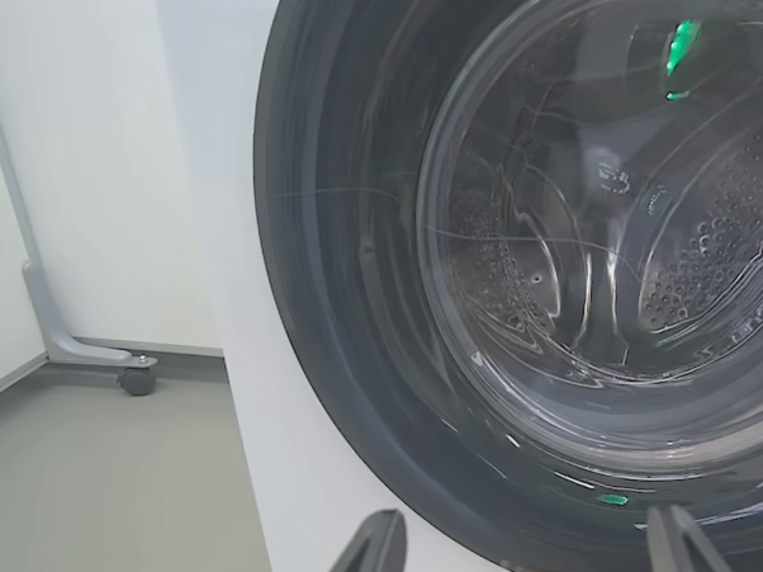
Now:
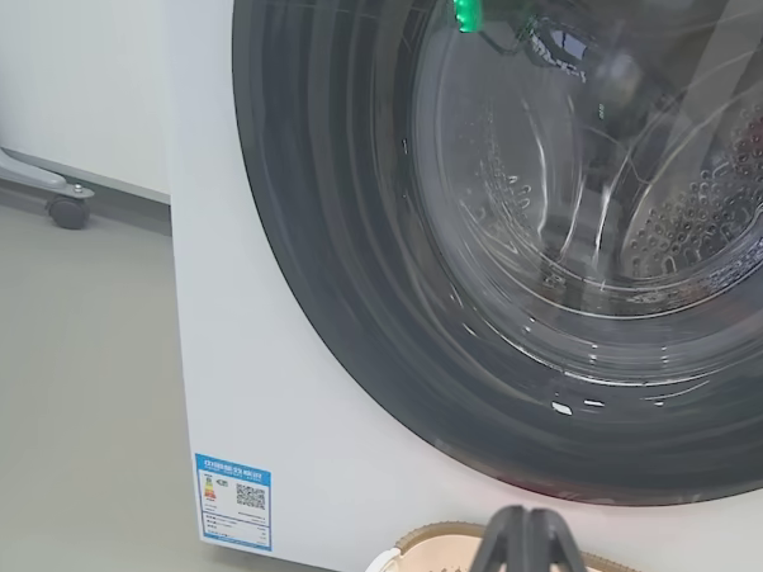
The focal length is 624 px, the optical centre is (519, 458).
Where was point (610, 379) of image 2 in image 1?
[644, 446]
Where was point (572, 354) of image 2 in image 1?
[603, 430]
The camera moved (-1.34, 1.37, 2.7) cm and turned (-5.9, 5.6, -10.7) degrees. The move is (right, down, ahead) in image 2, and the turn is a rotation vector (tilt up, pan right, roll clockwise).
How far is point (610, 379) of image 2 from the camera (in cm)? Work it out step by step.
Match in image 1: (644, 446)
Lens distortion: small
With the camera's turn undone = (644, 446) rotated by (5.9, -5.6, 10.7) degrees = (588, 400)
Disparity in x = 588 − 610 = -22 px
Pixels from centre = 588 − 519 = 69 px
Depth = (focal length × move right − pixels from centre × move ahead) / disparity = (624 × (-1.34) − 69 × 2.7) / (-22) = (-836.16 − 186.3) / (-22) = -1022.46 / (-22) = 46.5 cm
